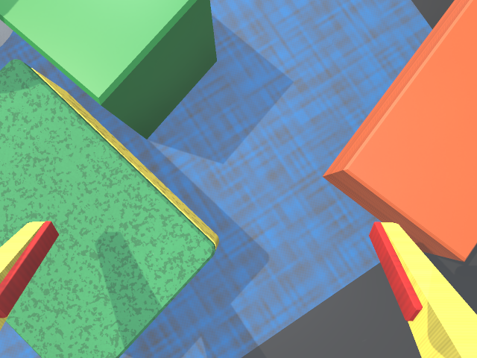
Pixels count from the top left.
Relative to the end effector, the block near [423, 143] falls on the right.
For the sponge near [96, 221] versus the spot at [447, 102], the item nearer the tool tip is the sponge near [96, 221].
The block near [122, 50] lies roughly 6.6 cm from the fingertips.
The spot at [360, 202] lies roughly 8.4 cm from the fingertips.
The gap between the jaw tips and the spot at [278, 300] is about 7.3 cm.
